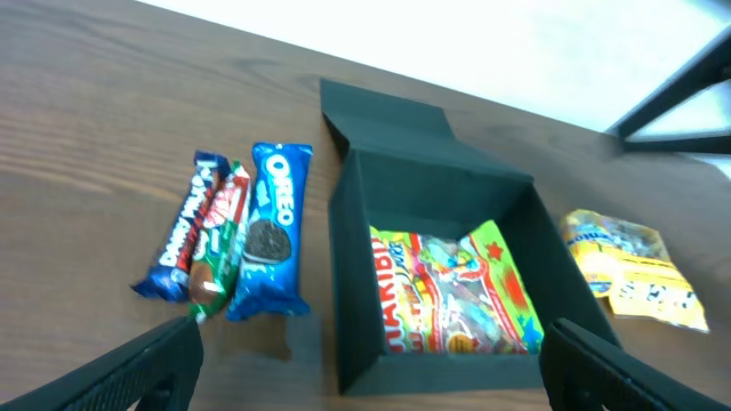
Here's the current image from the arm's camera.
Question: Could you tell me how far to the left or right the blue Oreo pack near (267, 285) is from the fingers?
Answer: Just about 69 millimeters left.

